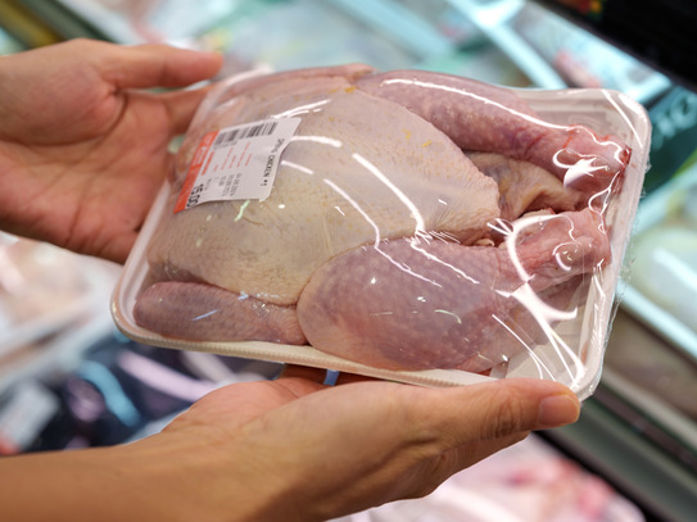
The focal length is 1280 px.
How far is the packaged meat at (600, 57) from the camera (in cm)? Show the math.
Opposite edges: (512, 22), (654, 100)
True span ≈ 10.6 cm
Span in pixels = sqrt((654 - 512)^2 + (100 - 22)^2) = 162 px
Depth = focal length * true span / span in pixels = 1280 * 10.6 / 162 = 83.8 cm
